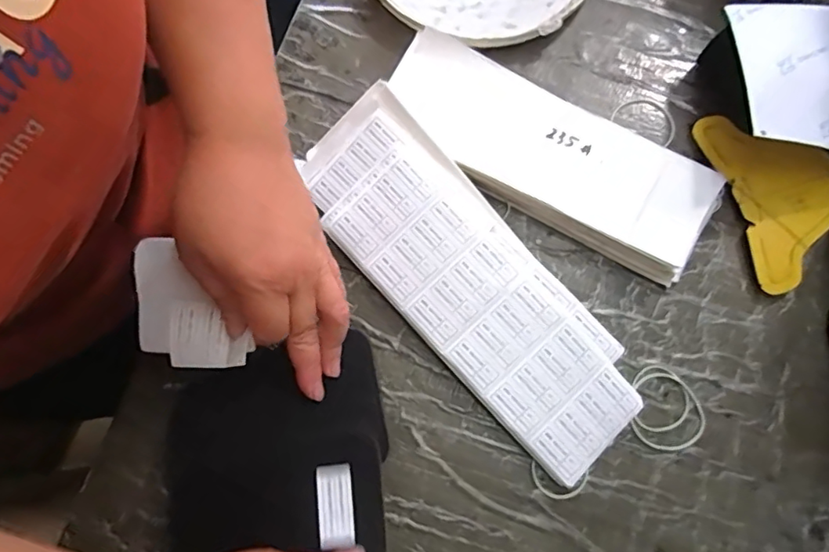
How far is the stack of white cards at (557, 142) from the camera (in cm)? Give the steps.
Endpoints: (390, 77), (699, 233)
Real size ≈ 26.8 cm
Size in the image = √((699 − 390)² + (233 − 77)²) = 346 px
Focal length ≈ 550 px
Distance = focal length × real size / size in the image = 550 × 26.8 / 346 = 42.6 cm
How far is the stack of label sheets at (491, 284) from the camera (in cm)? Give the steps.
Endpoints: (330, 128), (611, 442)
Real size ≈ 31.0 cm
Size in the image = √((611 − 330)² + (442 − 128)²) = 421 px
Distance = focal length × real size / size in the image = 550 × 31.0 / 421 = 40.5 cm
